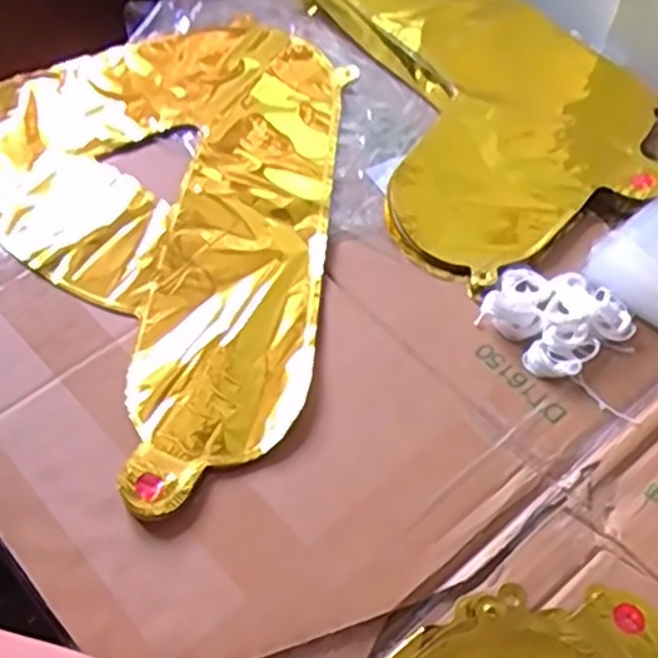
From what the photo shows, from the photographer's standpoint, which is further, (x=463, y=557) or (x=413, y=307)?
(x=413, y=307)

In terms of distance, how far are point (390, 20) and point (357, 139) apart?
0.151 m

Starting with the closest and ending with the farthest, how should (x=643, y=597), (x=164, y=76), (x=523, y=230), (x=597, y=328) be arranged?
1. (x=643, y=597)
2. (x=597, y=328)
3. (x=523, y=230)
4. (x=164, y=76)

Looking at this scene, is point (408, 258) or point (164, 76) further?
point (164, 76)

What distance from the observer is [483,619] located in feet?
1.264

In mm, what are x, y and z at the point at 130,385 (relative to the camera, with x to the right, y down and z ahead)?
(-115, 33, 452)

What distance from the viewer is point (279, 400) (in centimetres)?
44.0

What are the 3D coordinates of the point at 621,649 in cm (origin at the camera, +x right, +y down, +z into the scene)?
(14.2, 15.6, 38.1)

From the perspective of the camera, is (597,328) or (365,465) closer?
(365,465)

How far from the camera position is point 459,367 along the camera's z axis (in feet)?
1.591

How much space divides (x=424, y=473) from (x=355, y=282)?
0.144m

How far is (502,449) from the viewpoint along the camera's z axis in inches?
17.71

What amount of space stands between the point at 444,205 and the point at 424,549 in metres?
0.251

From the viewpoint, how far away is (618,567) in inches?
16.20

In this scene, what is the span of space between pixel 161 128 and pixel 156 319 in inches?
7.27

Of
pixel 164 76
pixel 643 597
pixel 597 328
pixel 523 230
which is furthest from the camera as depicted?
pixel 164 76

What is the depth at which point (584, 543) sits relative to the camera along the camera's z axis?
41.9cm

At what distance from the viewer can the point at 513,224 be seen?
559 millimetres

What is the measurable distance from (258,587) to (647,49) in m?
0.516

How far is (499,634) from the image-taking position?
1.253 ft

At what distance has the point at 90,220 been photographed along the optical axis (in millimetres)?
538

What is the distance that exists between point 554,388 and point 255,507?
19.3 cm

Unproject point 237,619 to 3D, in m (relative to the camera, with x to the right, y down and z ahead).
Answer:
(-0.046, 0.146, 0.383)
